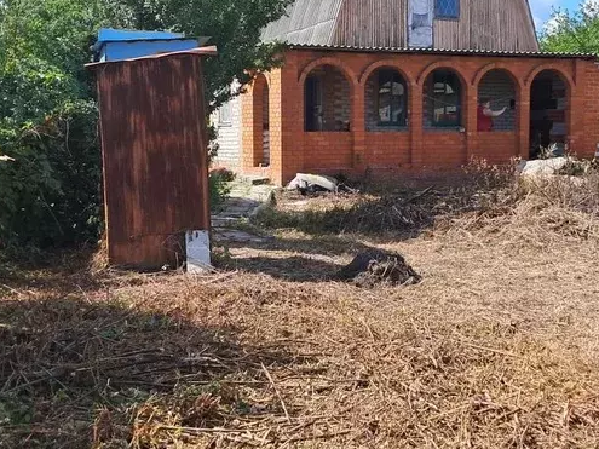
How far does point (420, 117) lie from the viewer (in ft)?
64.0

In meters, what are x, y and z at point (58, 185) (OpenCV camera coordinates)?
(-2.29, -0.38, 8.57)

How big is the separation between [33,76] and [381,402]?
605 centimetres

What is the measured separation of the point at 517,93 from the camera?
20.6 m

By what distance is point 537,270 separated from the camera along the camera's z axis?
8433mm

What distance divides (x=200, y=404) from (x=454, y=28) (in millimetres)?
21218

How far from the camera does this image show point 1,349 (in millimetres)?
4920

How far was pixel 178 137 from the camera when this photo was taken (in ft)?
25.9

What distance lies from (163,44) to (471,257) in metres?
3.93

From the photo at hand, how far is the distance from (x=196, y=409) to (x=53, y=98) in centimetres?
572

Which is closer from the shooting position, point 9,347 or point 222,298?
point 9,347

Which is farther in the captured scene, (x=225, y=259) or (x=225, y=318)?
(x=225, y=259)

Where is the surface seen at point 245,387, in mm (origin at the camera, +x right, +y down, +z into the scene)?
(-267, 823, 4493)

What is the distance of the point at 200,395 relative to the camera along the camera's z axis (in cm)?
429

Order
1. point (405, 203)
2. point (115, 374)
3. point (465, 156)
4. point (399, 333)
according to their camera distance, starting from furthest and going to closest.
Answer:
point (465, 156)
point (405, 203)
point (399, 333)
point (115, 374)

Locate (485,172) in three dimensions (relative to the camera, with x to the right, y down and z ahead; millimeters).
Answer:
(2698, -753, 12329)

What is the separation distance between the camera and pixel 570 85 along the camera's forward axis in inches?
803

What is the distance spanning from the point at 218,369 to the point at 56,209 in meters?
4.97

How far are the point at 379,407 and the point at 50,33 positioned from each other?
706cm

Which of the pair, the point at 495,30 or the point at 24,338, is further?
the point at 495,30

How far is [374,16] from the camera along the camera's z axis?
75.0 ft

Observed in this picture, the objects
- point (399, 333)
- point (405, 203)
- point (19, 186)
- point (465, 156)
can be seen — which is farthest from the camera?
point (465, 156)

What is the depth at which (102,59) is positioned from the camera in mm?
8675
